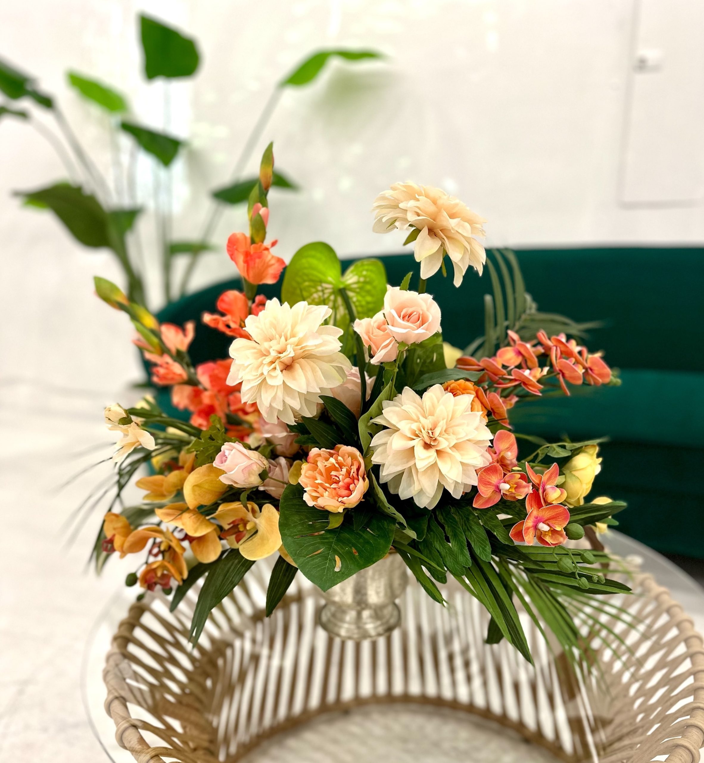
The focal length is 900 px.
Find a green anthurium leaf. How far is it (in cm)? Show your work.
Position in the image: (327, 542)
Endpoints: (278, 524), (384, 556)
Apparent size = sqrt((384 - 278)^2 + (556 - 524)^2) = 111 px
Actual size ≈ 12.2 cm
Depth = focal length * actual size / apparent size = 900 * 12.2 / 111 = 98.9 cm
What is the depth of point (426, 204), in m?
1.028
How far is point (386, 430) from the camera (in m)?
1.018
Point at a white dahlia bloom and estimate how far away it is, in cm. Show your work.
Position in the image: (431, 444)
Endpoints: (381, 474), (480, 415)
Apparent size = sqrt((480 - 381)^2 + (474 - 415)^2) = 115 px
Actual size ≈ 12.7 cm
Depth = focal length * actual size / apparent size = 900 * 12.7 / 115 = 99.4 cm
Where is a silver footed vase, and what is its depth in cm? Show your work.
Position in the image: (366, 601)
Endpoints: (329, 633), (405, 567)
Apparent size = sqrt((405 - 329)^2 + (633 - 567)^2) = 101 px
Actual size ≈ 13.8 cm
Depth = focal length * actual size / apparent size = 900 * 13.8 / 101 = 123.0 cm
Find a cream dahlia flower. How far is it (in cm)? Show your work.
Position in the image: (288, 359)
Endpoints: (261, 413), (317, 306)
Apparent size = sqrt((317 - 261)^2 + (413 - 306)^2) = 121 px
Actual size ≈ 13.4 cm
Depth = focal length * actual size / apparent size = 900 * 13.4 / 121 = 99.7 cm
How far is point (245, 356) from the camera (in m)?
1.007
